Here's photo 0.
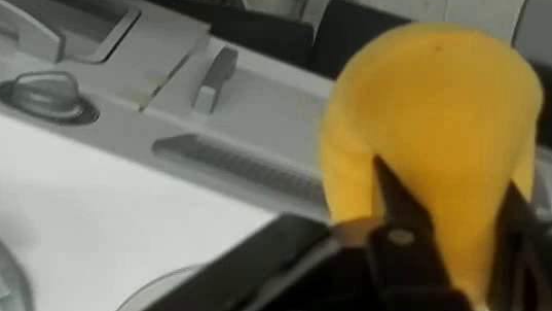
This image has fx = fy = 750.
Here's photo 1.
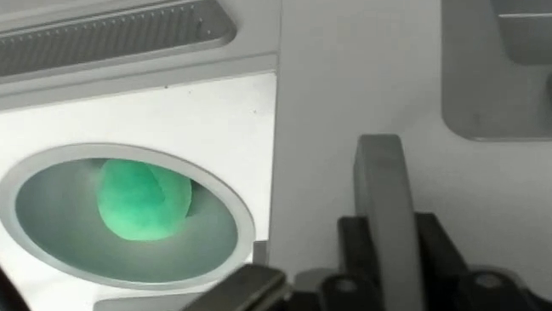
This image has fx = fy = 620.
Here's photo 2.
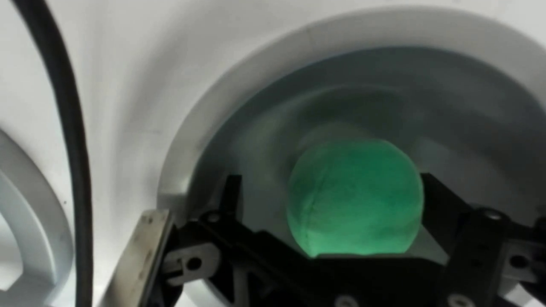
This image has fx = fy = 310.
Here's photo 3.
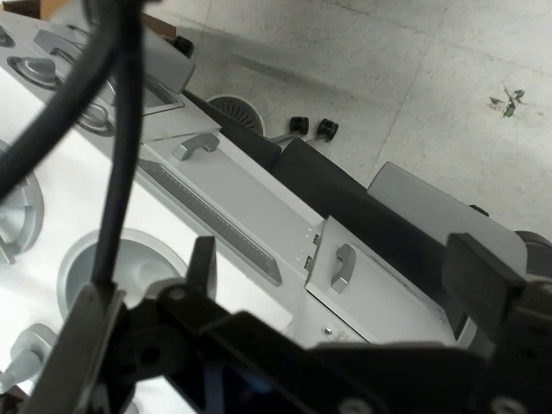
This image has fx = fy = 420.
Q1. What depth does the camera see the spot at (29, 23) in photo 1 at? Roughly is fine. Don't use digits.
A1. fifteen inches

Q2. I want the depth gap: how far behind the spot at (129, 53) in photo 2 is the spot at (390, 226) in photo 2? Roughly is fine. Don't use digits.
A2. one inch

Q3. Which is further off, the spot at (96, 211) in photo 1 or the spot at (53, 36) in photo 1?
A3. the spot at (96, 211) in photo 1

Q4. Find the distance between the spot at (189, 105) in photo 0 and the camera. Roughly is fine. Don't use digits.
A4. twenty inches

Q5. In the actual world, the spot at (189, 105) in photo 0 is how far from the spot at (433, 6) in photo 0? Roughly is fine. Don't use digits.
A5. thirty-two inches

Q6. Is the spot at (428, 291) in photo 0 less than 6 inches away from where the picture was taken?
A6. yes

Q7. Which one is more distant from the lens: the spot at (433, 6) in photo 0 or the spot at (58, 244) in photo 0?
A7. the spot at (433, 6) in photo 0

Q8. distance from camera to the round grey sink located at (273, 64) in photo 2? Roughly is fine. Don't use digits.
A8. four inches

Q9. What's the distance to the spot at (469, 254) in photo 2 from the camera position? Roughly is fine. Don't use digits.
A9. three inches

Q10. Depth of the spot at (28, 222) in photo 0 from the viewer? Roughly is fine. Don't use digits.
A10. sixteen inches

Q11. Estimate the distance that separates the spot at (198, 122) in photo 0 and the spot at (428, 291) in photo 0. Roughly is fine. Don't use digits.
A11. sixteen inches

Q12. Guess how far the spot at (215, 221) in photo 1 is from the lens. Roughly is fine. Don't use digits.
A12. seventeen inches

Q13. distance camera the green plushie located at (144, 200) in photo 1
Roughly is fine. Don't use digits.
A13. sixteen inches

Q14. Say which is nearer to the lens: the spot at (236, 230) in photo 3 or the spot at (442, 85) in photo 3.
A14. the spot at (236, 230) in photo 3

